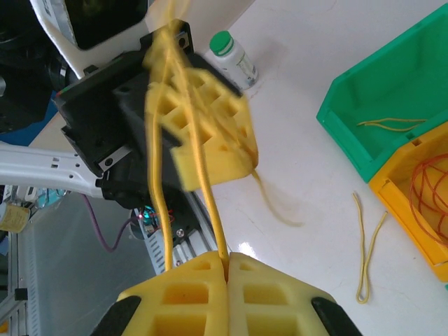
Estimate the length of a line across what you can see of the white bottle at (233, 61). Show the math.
Actual size ≈ 11.2 cm
Edges: (212, 37), (253, 84)
Apparent size = √((253 − 212)² + (84 − 37)²) = 62 px
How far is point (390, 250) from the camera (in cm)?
31.8
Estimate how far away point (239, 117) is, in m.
0.144
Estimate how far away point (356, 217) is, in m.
0.349
